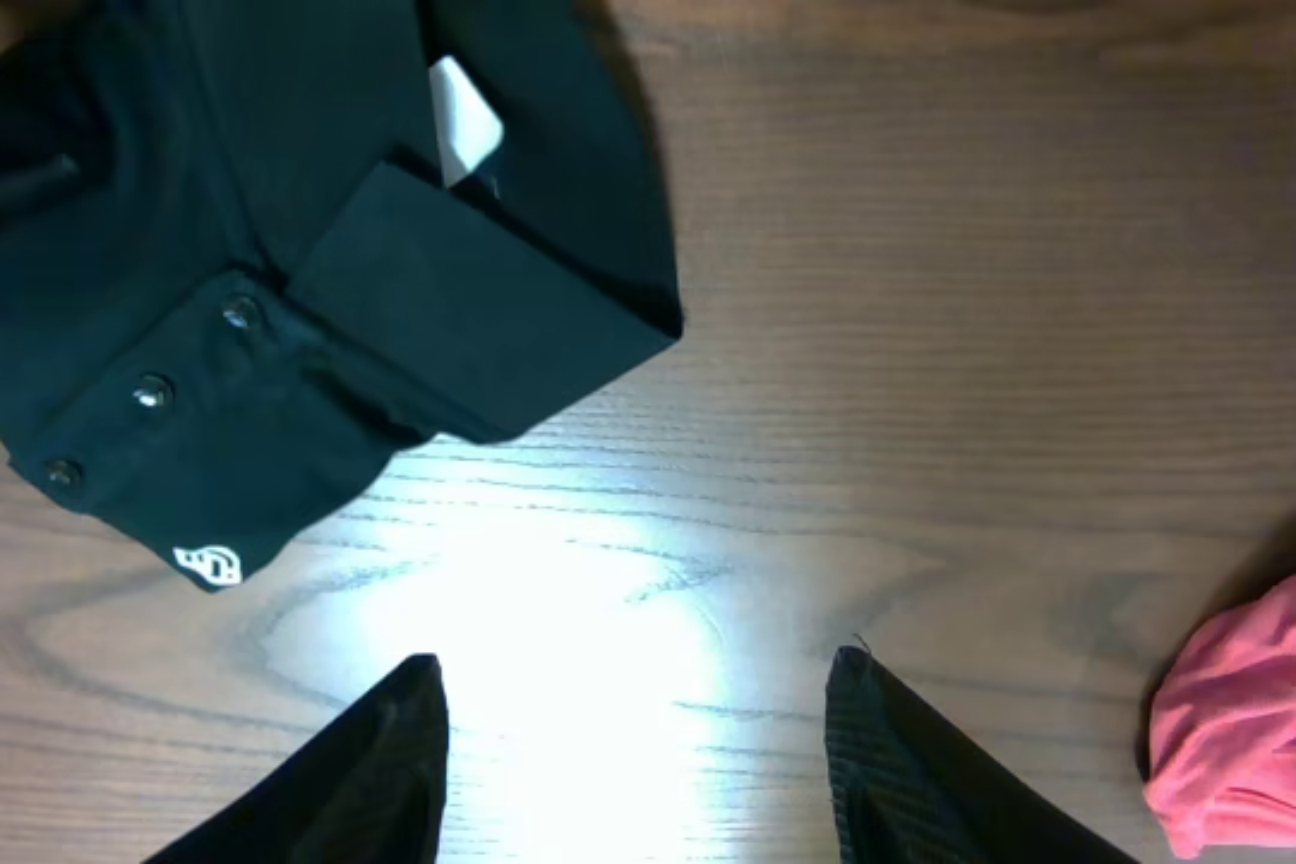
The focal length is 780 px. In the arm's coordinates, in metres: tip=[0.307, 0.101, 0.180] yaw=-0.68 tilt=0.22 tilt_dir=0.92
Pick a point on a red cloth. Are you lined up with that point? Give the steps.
Red cloth: at (1280, 699)
Where the gripper would land: (637, 414)
Gap right in the picture ≈ 0.229 m
Gap up in the picture ≈ -0.096 m
Picture right, in the arm's axes = (cos(yaw), sin(yaw)) = (cos(-0.68), sin(-0.68)) = (0.778, -0.629)
Picture up, in the arm's axes = (-sin(yaw), cos(yaw)) = (0.629, 0.778)
Move = gap right × picture right + gap up × picture up = 0.229 × (0.778, -0.629) + (-0.096) × (0.629, 0.778) = (0.118, -0.219) m
Target = tip + move = (0.307, 0.101) + (0.118, -0.219) = (0.425, -0.118) m
Distance to move = √(0.118² + (-0.219)²) = 0.249 m
Lined up (within 0.02 m)? 0.249 ≥ 0.02, so no
